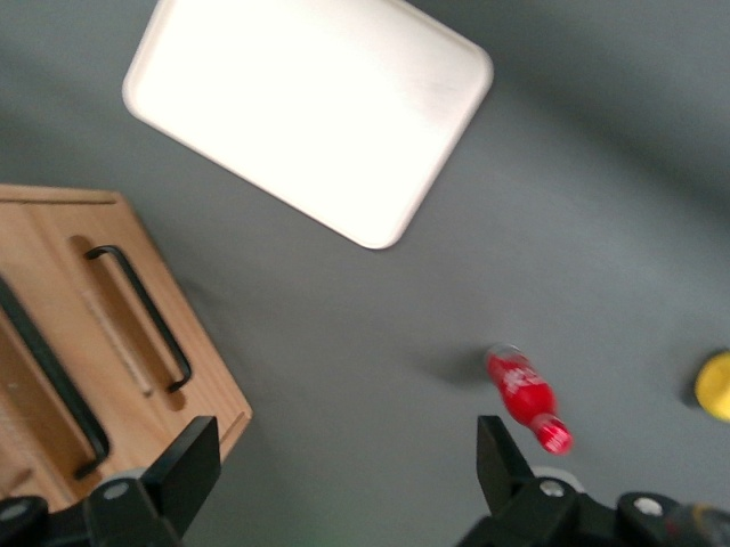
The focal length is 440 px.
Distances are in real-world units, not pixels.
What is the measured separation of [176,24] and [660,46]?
1.888 ft

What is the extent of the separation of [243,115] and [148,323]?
0.892 ft

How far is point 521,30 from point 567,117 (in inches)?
4.56

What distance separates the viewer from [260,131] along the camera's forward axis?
543 mm

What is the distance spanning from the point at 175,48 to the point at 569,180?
1.672 ft

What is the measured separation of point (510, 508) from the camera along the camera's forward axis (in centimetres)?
9.1

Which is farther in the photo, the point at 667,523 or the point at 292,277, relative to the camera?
the point at 292,277

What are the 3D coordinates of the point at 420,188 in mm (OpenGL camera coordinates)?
(62, 106, -547)

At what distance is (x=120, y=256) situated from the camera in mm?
453

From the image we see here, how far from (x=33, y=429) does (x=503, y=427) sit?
0.34 m

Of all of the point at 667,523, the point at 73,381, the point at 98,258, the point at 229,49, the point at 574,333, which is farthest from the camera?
the point at 574,333

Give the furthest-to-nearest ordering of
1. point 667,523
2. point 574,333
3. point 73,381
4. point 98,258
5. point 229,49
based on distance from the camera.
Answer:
point 574,333 > point 229,49 > point 98,258 > point 73,381 > point 667,523

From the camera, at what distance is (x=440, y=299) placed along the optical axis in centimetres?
57.1

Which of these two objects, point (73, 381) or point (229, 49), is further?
point (229, 49)

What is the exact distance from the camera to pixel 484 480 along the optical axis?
12.8cm

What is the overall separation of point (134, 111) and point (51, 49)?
122 mm

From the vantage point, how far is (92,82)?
54.3cm

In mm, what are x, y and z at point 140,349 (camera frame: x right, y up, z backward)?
(-239, -79, -455)

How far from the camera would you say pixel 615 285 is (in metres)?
0.56

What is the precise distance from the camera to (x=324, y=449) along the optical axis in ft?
2.02

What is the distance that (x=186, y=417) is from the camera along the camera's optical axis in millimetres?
472

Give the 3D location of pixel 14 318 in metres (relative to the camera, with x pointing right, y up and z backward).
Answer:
(-0.269, -0.034, -0.329)
